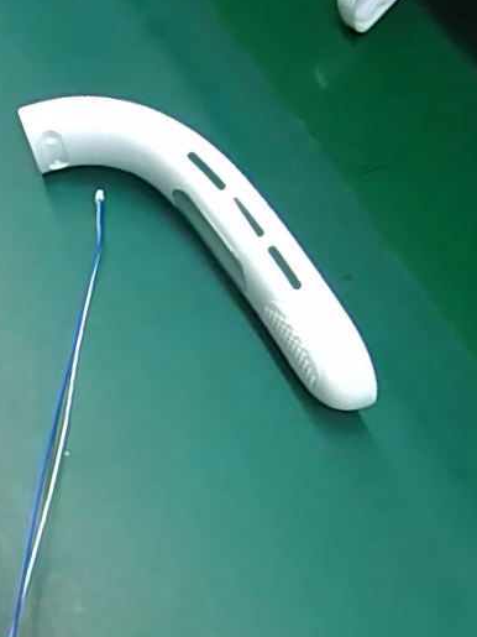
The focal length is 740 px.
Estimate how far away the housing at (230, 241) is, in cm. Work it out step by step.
Edge pixels: (24, 106), (377, 397)
True size ≈ 20.3 cm
Size in the image = √((377 − 24)² + (397 − 106)²) = 457 px
Depth = focal length × true size ÷ size in the image = 740 × 20.3 ÷ 457 = 32.9 cm
